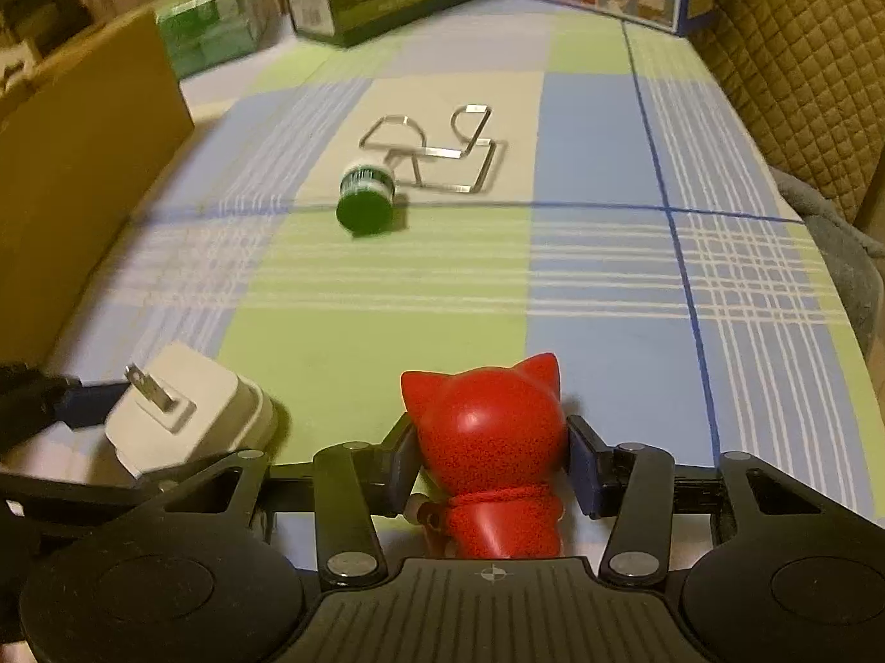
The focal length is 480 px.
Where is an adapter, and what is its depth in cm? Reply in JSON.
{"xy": [185, 413], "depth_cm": 14.9}
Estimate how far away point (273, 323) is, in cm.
21.9
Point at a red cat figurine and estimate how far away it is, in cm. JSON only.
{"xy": [490, 444], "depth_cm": 11.4}
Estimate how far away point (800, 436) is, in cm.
16.4
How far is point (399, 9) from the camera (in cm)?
45.4
